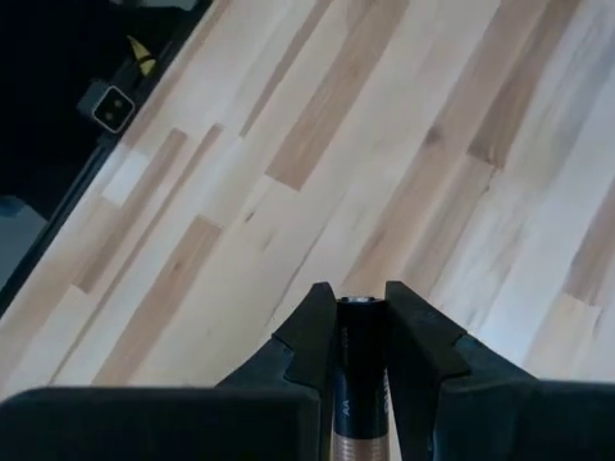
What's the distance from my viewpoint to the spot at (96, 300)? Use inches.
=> 17.7 inches.
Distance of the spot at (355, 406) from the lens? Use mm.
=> 99 millimetres.
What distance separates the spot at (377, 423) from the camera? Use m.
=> 0.100 metres.
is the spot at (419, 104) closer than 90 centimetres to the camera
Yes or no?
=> Yes.
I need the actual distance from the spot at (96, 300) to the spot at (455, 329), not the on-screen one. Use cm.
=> 45.9 centimetres.
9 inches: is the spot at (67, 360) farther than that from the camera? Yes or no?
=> Yes.
